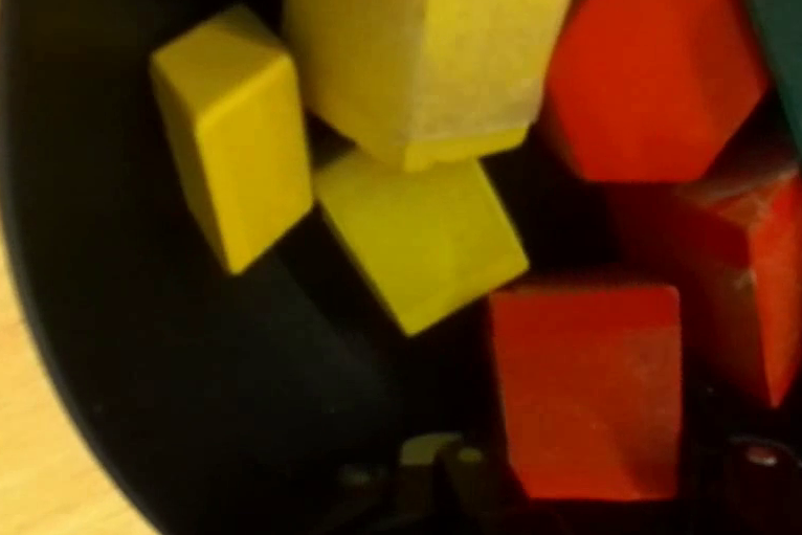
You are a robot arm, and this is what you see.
what is distance of the red block at column 587, row 392 to the camera
=> 5.4 inches
Let's figure out how wide the red block at column 587, row 392 is.
=> 1.3 inches
